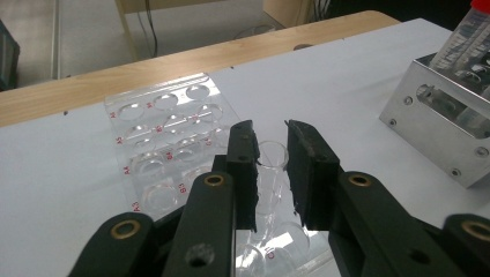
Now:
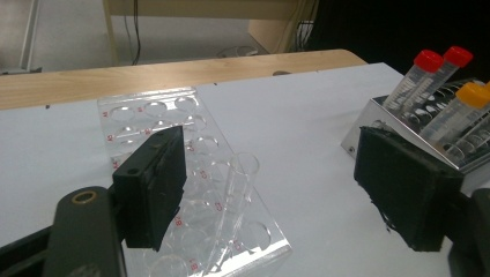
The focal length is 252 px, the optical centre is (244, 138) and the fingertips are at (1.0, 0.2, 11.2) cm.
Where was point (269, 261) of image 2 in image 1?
[312, 270]
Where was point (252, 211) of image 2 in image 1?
[284, 210]
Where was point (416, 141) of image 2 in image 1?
[478, 102]
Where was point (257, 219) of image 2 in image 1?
[290, 219]
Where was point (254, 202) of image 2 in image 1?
[286, 198]
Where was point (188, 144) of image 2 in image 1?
[207, 137]
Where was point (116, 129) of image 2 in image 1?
[125, 130]
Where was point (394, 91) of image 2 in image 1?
[444, 47]
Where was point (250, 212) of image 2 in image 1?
[282, 211]
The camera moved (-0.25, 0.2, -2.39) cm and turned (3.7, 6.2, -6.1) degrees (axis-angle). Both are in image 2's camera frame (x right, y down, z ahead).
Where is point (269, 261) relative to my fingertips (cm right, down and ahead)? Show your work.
Match in image 1: (312, 270)
Lens distortion: small
Without the rotation = (312, 270) rotated by (-3.7, -6.2, 6.1) degrees = (270, 294)
Disparity in y = 294 - 261 = 33 px
Pixels from centre = 294 - 138 = 156 px
Depth = (focal length · move down - pixels from centre · move ahead) / disparity = (252 · 0.2 - 156 · (-2.39)) / 33 = (50.4 - (-372.84)) / 33 = 423.24 / 33 = 12.8 cm
Right of the camera = (x - centre x) · depth / focal length = (269 - 244) · 12.8 / 252 = 1.3 cm
Down from the camera = (y - centre y) · depth / focal length = (261 - 138) · 12.8 / 252 = 6.2 cm
From the fingertips = (right, down, depth) - fingertips = (1.3, 6.2, 12.8) - (1.0, 0.2, 11.2) = (0.3, 6.0, 1.6) cm
Between the fingers? no
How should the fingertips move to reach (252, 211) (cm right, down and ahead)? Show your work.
Match in image 1: (284, 210)
Lens distortion: small
Without the rotation = (284, 210) rotated by (-3.7, -6.2, 6.1) degrees = (248, 230)
Disparity in y = 230 - 211 = 19 px
Pixels from centre = 230 - 138 = 92 px
Depth = (focal length · move down - pixels from centre · move ahead) / disparity = (252 · 0.2 - 92 · (-2.39)) / 19 = (50.4 - (-219.88)) / 19 = 270.28 / 19 = 14.2 cm
Right of the camera = (x - centre x) · depth / focal length = (252 - 244) · 14.2 / 252 = 0.5 cm
Down from the camera = (y - centre y) · depth / focal length = (211 - 138) · 14.2 / 252 = 4.1 cm
From the fingertips = (right, down, depth) - fingertips = (0.5, 4.1, 14.2) - (1.0, 0.2, 11.2) = (-0.5, 3.9, 3.0) cm
Between the fingers? no
